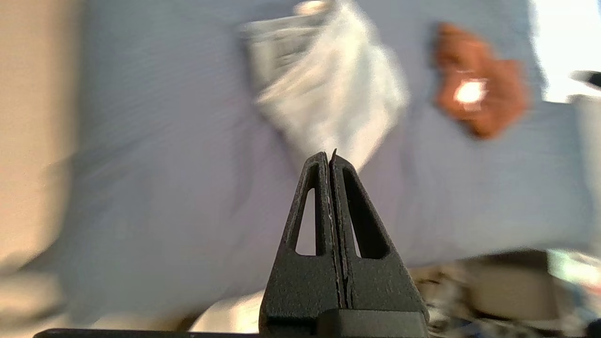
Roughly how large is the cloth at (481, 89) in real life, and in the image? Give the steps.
Actual size ≈ 22.9 cm
Edge pixels: (436, 61), (521, 114)
Apparent size = √((521 - 436)² + (114 - 61)²) = 100 px
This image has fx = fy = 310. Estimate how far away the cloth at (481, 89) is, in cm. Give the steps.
Depth = focal length × actual size / apparent size = 310 × 22.9 / 100 = 71.0 cm
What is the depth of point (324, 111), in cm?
44.1
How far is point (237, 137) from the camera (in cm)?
41.6
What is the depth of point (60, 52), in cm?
33.4
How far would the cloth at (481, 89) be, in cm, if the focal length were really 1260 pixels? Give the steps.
Depth = focal length × actual size / apparent size = 1260 × 22.9 / 100 = 288.5 cm
